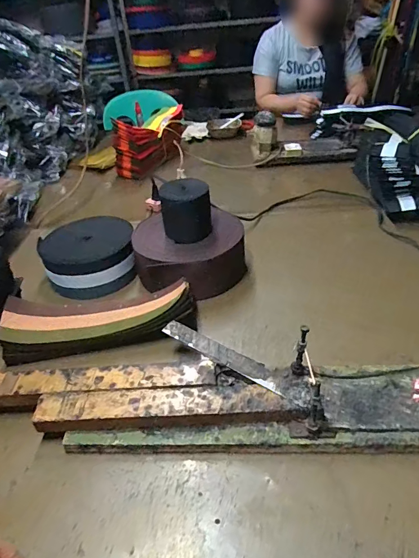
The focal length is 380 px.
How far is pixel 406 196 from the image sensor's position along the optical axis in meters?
0.778

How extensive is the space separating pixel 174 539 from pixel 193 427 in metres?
0.108

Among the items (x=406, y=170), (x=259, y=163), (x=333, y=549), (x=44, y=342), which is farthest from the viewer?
(x=259, y=163)

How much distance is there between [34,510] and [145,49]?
94.30 inches

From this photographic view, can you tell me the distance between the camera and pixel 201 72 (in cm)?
234.6

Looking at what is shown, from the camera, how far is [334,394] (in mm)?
463

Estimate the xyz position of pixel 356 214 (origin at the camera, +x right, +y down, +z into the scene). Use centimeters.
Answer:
(32.5, -14.4, 85.0)

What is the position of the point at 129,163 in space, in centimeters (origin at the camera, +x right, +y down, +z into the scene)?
(-22.7, -32.9, 109.4)

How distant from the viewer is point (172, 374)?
1.541ft

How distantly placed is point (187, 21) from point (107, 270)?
2095mm

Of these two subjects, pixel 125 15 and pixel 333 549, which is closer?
pixel 333 549

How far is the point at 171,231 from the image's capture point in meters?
0.652

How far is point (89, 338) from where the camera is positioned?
1.819 ft

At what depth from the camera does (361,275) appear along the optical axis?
27.07 inches

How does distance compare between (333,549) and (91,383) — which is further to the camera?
(91,383)

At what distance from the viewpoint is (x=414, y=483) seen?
39.3 centimetres

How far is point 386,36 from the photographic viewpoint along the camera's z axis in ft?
5.819

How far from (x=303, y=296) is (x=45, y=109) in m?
0.885

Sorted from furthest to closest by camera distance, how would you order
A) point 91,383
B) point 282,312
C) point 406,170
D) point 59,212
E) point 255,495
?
point 59,212, point 406,170, point 282,312, point 91,383, point 255,495

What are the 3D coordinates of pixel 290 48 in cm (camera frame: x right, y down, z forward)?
(33.7, -96.5, 160.1)

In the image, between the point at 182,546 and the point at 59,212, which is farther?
the point at 59,212

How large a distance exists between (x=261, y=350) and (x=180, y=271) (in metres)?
0.185

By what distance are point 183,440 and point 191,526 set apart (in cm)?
8.3
